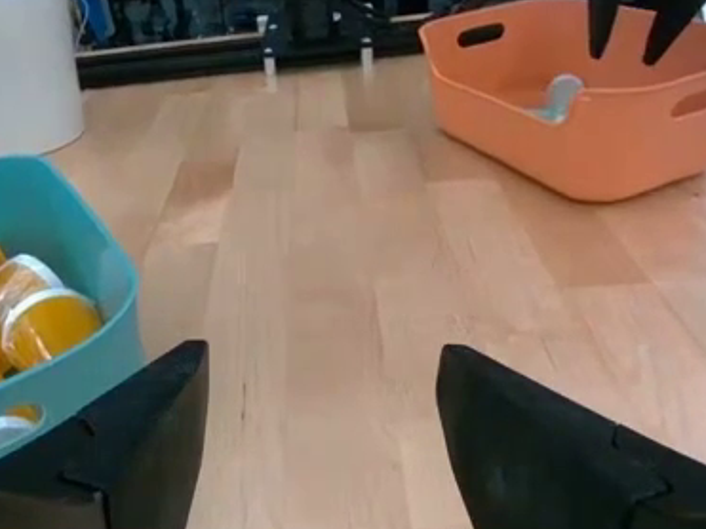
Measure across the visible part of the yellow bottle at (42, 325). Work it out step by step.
True size ≈ 4.4 cm
Edge pixels: (2, 346), (89, 303)
Size in pixels = sqrt((89 - 2)^2 + (346 - 303)^2) = 97 px
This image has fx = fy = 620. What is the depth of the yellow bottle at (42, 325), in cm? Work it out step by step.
Depth = focal length * true size / size in pixels = 620 * 4.4 / 97 = 28.1 cm
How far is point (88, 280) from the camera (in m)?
0.33
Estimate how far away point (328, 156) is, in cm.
51.1
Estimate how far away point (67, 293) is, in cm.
30.3
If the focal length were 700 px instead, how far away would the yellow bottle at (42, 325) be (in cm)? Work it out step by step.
Depth = focal length * true size / size in pixels = 700 * 4.4 / 97 = 31.8 cm
